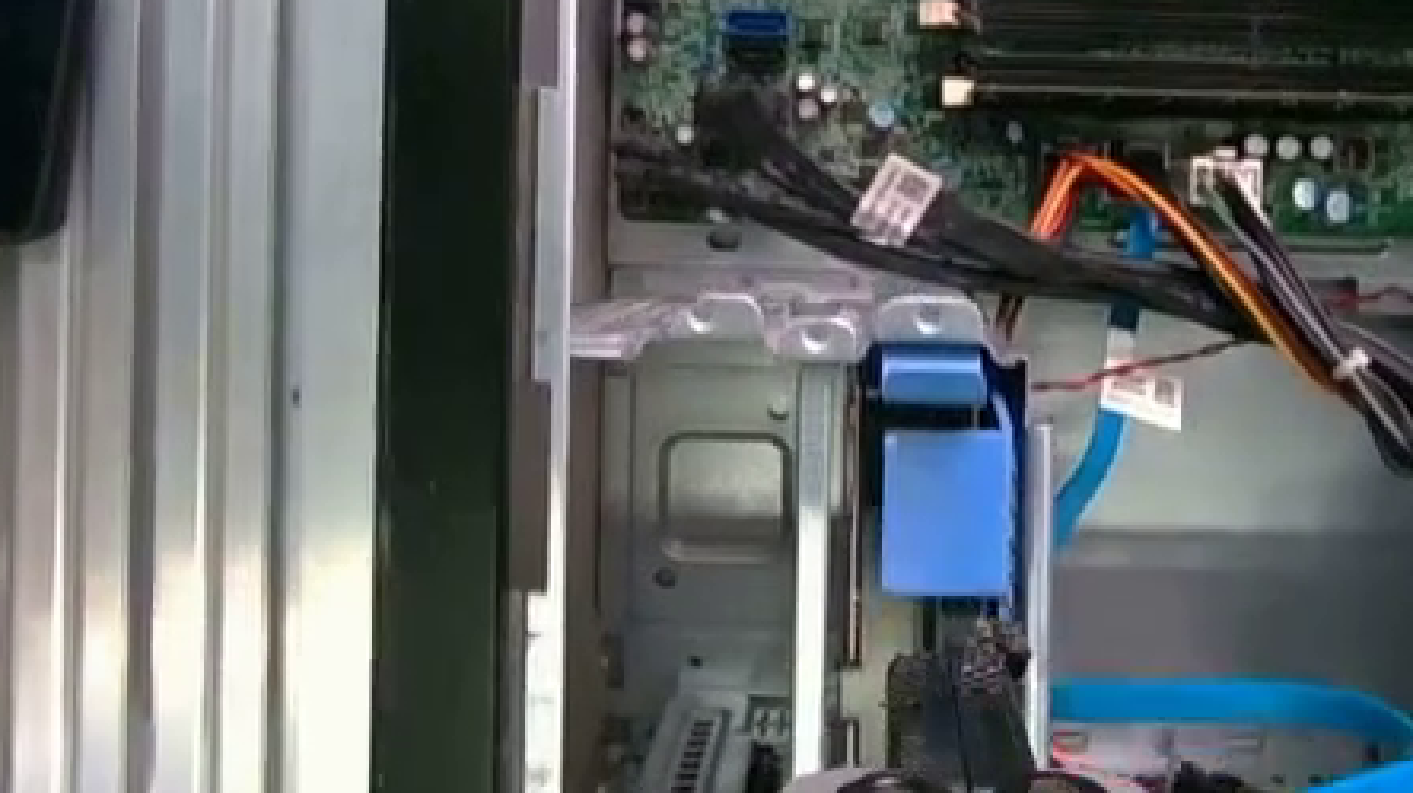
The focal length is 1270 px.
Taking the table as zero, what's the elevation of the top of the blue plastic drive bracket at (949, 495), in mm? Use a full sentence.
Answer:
Measured up from the table, the highest point of the blue plastic drive bracket at (949, 495) is at 155 millimeters.
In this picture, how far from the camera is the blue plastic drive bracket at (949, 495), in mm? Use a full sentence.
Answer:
From where the picture was taken, the blue plastic drive bracket at (949, 495) is about 202 millimeters away.
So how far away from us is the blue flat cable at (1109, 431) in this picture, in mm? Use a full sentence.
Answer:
From the lens, the blue flat cable at (1109, 431) is about 296 millimeters away.
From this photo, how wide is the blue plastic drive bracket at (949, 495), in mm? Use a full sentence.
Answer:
The blue plastic drive bracket at (949, 495) is approximately 21 millimeters in width.
